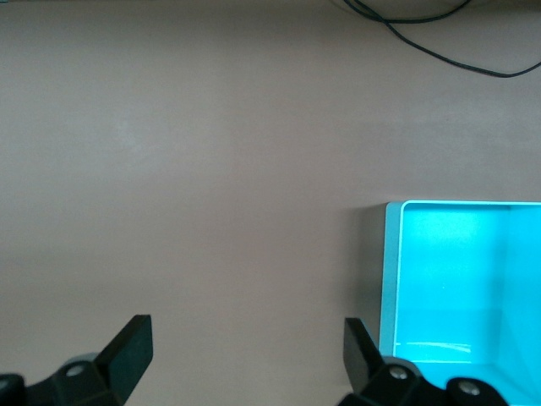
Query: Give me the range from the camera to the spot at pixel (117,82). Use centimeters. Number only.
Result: 57.9
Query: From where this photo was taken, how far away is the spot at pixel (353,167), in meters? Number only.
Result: 0.581
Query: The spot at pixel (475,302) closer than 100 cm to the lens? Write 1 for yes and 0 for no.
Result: 1
